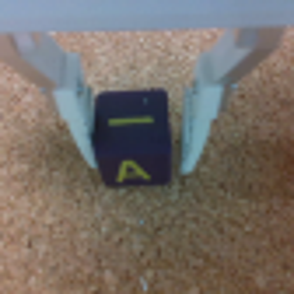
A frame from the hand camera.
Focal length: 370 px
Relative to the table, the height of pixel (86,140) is 3.5 centimeters.
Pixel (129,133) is 3.6 centimeters above the table.
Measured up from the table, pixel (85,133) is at 3.9 centimeters.
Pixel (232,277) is 0.0 centimeters above the table.
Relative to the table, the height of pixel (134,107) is 3.7 centimeters.
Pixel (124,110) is 3.6 centimeters above the table.
